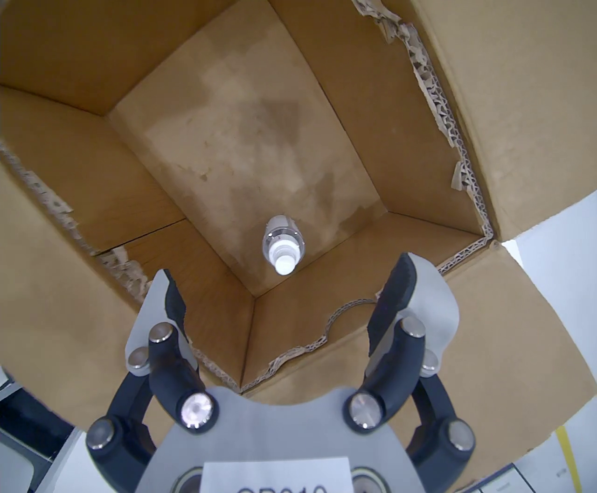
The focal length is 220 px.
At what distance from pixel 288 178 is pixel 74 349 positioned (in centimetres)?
25.0

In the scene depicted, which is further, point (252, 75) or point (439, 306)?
point (252, 75)

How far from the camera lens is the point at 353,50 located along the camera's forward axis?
0.160 meters

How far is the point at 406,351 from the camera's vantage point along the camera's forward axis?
0.219 feet

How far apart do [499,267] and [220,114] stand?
0.298 meters

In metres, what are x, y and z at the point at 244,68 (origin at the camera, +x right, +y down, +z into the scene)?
(-0.051, -0.192, 0.241)

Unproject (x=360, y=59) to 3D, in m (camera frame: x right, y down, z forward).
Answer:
(0.052, -0.135, 0.158)

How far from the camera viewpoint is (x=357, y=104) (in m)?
0.204

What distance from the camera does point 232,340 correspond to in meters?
0.221

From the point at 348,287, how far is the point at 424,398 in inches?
5.69

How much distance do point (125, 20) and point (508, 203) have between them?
31.9cm

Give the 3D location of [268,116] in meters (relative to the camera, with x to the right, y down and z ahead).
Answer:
(-0.026, -0.145, 0.258)

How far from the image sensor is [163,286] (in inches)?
3.91

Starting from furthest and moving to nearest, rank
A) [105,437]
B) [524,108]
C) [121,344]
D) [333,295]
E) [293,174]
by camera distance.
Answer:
[293,174] → [333,295] → [121,344] → [524,108] → [105,437]

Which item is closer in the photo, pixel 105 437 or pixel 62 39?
pixel 105 437

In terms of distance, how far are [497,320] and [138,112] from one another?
385 mm

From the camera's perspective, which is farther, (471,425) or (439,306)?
(471,425)

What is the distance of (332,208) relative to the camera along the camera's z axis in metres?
0.296

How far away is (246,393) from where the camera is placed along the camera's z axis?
0.177 m

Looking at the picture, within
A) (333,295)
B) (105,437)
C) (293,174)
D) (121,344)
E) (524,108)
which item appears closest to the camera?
(105,437)

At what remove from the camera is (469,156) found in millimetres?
136

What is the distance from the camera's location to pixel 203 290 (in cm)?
23.0

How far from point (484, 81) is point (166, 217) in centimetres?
29.1
